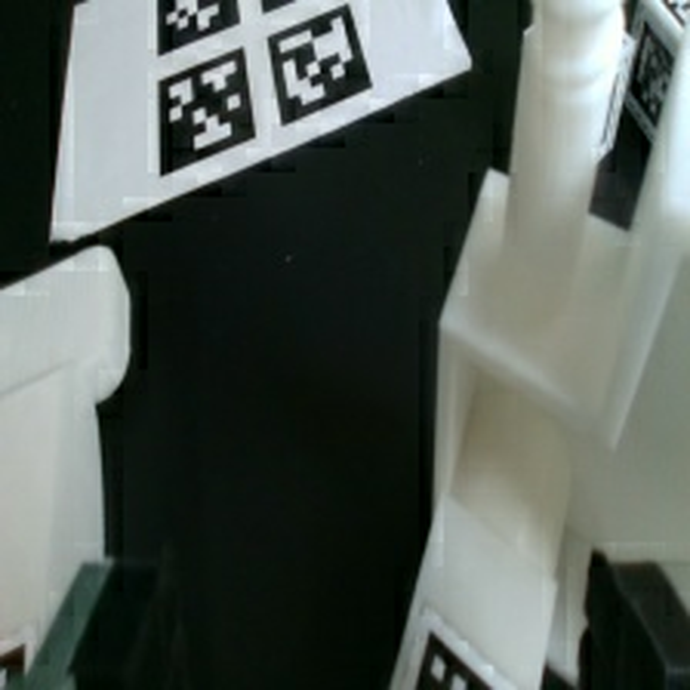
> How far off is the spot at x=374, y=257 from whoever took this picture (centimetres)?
I'd say 20.7 centimetres.
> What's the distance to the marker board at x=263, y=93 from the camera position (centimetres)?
Around 25.8 centimetres.
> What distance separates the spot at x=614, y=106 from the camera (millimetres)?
It's about 206 millimetres away.
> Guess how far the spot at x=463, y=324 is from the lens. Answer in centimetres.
It's about 10.1 centimetres away.
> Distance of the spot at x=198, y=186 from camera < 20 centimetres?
no
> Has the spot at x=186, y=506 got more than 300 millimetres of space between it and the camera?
no
